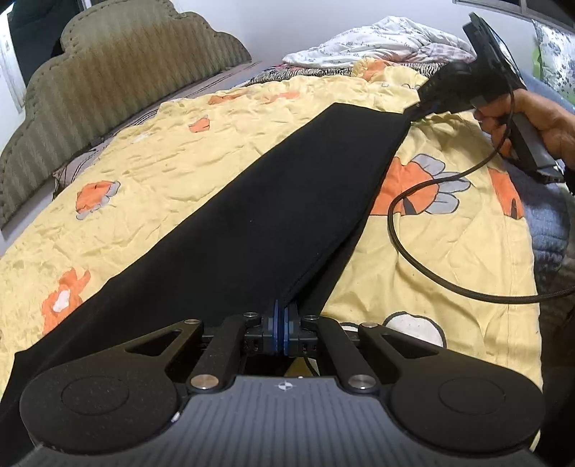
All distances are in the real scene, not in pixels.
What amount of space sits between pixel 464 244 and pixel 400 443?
0.574ft

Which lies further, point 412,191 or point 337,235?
point 412,191

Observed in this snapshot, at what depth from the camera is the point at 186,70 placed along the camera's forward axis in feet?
4.719

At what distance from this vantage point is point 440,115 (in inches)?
12.31

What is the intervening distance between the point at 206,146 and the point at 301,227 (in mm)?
283

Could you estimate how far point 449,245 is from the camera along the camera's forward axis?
17.0cm

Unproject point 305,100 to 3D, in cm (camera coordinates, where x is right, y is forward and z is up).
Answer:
(4.0, 46.0, 26.8)

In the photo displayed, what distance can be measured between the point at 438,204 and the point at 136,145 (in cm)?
64.9

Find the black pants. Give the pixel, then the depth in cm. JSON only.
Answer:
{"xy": [252, 223], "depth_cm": 22.0}

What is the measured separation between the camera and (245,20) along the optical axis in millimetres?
1684

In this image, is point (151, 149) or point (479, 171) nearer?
point (479, 171)

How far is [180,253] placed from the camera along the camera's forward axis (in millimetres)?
205

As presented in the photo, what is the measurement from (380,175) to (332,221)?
0.078m

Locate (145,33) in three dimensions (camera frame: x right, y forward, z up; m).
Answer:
(-0.833, 1.070, 1.247)

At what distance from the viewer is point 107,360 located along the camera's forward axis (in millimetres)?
61

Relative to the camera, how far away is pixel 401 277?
6.47 inches

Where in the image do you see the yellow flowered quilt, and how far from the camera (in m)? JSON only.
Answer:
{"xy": [151, 151], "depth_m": 0.479}

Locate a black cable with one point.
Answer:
(417, 265)

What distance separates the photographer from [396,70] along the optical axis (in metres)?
0.521

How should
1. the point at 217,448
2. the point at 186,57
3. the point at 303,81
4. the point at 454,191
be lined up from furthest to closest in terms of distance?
1. the point at 186,57
2. the point at 303,81
3. the point at 454,191
4. the point at 217,448
